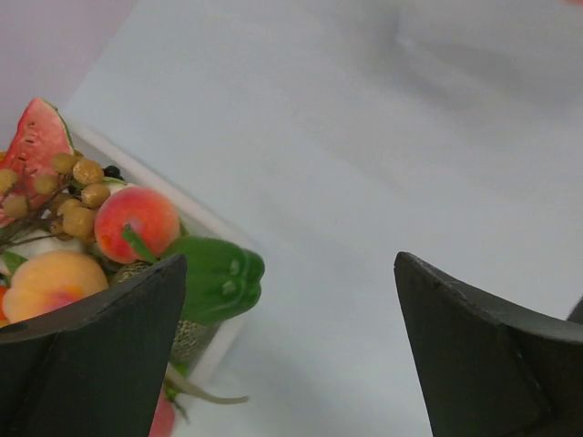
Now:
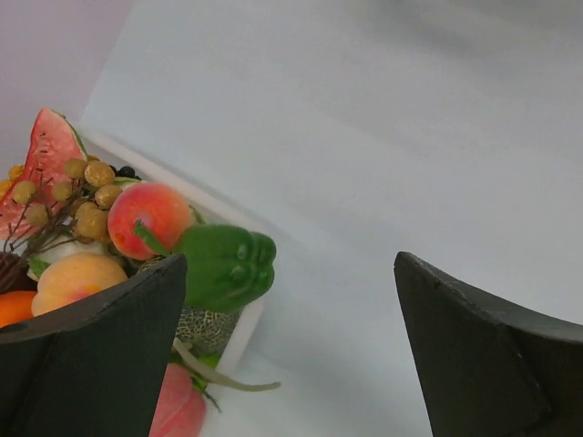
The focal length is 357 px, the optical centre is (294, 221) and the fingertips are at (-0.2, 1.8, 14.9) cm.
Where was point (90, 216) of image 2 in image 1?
[78, 214]
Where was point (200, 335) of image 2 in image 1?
[175, 344]
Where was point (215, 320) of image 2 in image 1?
[192, 330]
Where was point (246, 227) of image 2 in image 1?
[238, 243]
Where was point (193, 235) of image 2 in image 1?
[184, 245]
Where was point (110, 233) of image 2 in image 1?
[96, 234]
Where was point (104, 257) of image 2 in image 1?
[84, 256]
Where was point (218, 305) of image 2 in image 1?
[201, 316]
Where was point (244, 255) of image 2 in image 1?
[236, 271]
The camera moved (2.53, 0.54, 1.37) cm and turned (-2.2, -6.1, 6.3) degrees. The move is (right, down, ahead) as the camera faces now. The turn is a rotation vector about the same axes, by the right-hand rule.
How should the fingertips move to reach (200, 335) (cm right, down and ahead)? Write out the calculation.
Match in image 1: (175, 344)
Lens distortion: small
Without the rotation = (175, 344) rotated by (2.2, 6.1, -6.3) degrees = (230, 336)
Shift in x = 230 − 200 = 30 px
Pixels from centre = 230 − 294 = -64 px
Depth = (focal length × move right − pixels from centre × move ahead) ÷ shift = (357 × 2.53 − (-64) × 1.37) ÷ 30 = (903.21 − (-87.68)) ÷ 30 = 990.89 ÷ 30 = 33.0 cm
Right of the camera = (x − centre x) × depth ÷ focal length = (200 − 294) × 33.0 ÷ 357 = -8.7 cm
Down from the camera = (y − centre y) × depth ÷ focal length = (335 − 221) × 33.0 ÷ 357 = 10.5 cm
Offset = (right, down, depth) − fingertips = (-8.7, 10.5, 33.0) − (-0.2, 1.8, 14.9) = (-8.5, 8.7, 18.1) cm
Would closing now pinch that exact spot? no
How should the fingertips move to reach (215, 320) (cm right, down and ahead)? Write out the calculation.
Match in image 1: (192, 330)
Lens distortion: small
Without the rotation = (192, 330) rotated by (2.2, 6.1, -6.3) degrees = (244, 321)
Shift in x = 244 − 215 = 29 px
Pixels from centre = 244 − 294 = -50 px
Depth = (focal length × move right − pixels from centre × move ahead) ÷ shift = (357 × 2.53 − (-50) × 1.37) ÷ 29 = (903.21 − (-68.5)) ÷ 29 = 971.71 ÷ 29 = 33.5 cm
Right of the camera = (x − centre x) × depth ÷ focal length = (215 − 294) × 33.5 ÷ 357 = -7.4 cm
Down from the camera = (y − centre y) × depth ÷ focal length = (320 − 221) × 33.5 ÷ 357 = 9.3 cm
Offset = (right, down, depth) − fingertips = (-7.4, 9.3, 33.5) − (-0.2, 1.8, 14.9) = (-7.2, 7.5, 18.6) cm
Would closing now pinch that exact spot? no
